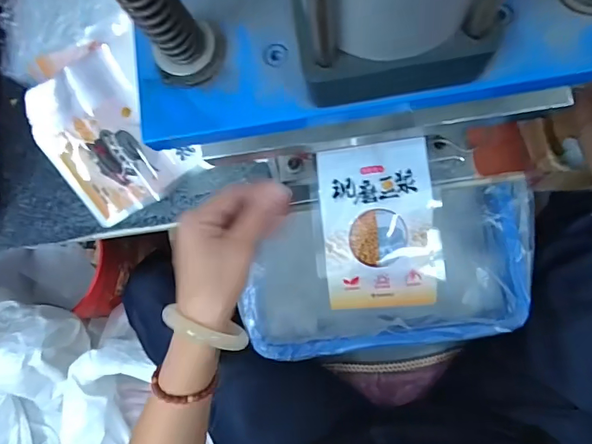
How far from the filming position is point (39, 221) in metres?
0.456

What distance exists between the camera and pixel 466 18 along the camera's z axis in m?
0.157

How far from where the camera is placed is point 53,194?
459 mm

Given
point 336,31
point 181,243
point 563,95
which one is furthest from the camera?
point 181,243

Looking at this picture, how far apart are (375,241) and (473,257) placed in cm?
26.3

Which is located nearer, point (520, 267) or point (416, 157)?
point (416, 157)

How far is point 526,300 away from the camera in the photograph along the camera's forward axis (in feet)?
1.709

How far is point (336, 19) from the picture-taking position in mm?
158

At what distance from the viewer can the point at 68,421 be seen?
2.525 feet

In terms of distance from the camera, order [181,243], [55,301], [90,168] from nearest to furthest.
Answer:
[181,243]
[90,168]
[55,301]

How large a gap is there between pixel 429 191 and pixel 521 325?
0.272m

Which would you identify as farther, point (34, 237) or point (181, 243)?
point (34, 237)

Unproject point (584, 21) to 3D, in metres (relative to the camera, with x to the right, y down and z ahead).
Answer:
(0.123, -0.085, 0.181)

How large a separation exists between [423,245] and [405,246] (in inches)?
0.63

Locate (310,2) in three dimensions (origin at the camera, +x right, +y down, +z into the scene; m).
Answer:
(0.005, -0.080, 0.155)

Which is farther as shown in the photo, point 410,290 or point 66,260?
point 66,260

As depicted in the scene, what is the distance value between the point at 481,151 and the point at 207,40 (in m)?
0.308

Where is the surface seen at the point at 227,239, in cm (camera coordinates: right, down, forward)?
(-5.3, 1.3, 32.8)

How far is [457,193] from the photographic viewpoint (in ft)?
1.893

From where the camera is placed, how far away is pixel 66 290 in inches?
36.25

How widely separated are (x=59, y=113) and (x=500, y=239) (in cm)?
51.9

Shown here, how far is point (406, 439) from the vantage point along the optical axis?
44.2 cm

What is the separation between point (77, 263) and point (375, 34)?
93.3 cm
